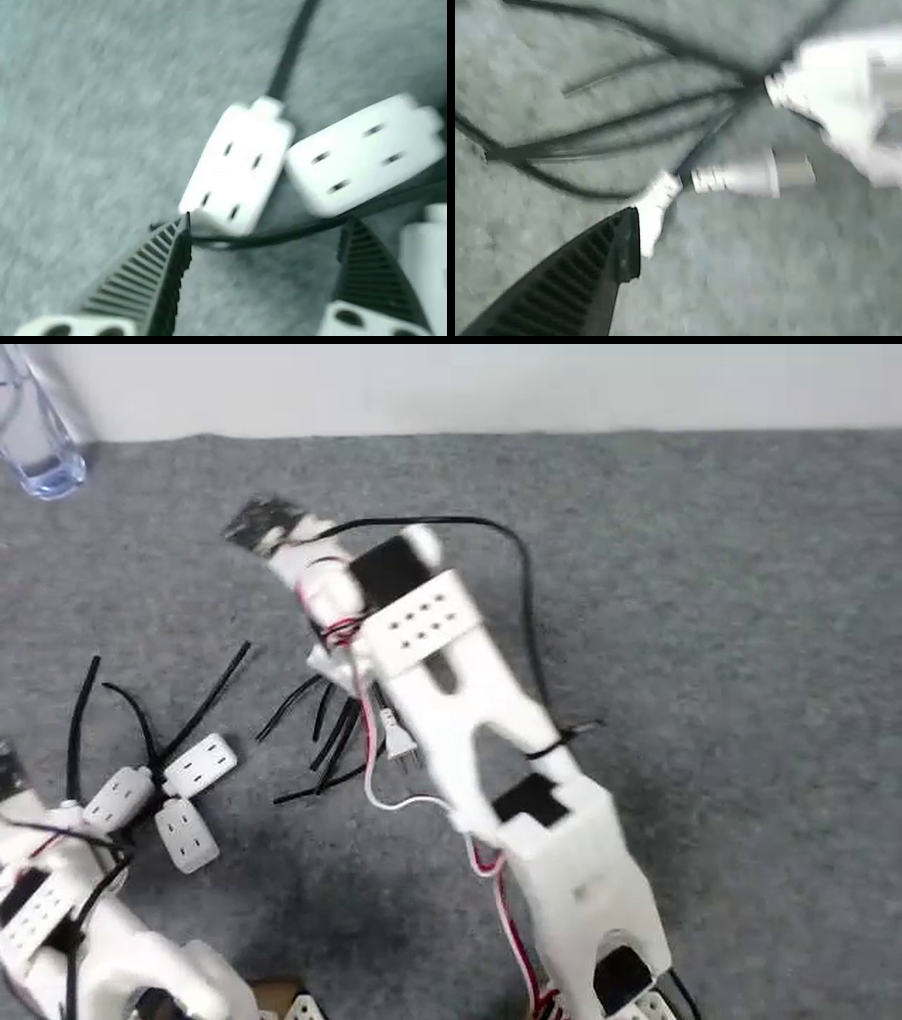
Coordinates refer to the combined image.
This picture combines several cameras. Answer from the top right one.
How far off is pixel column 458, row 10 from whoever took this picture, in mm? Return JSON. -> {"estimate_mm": 189}
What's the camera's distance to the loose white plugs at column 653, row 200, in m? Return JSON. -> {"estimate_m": 0.22}
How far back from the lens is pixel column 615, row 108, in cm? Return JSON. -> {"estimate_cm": 20}
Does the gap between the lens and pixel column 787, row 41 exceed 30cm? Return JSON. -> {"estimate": false}
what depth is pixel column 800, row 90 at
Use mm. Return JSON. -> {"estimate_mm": 200}
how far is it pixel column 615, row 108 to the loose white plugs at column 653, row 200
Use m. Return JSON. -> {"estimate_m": 0.05}
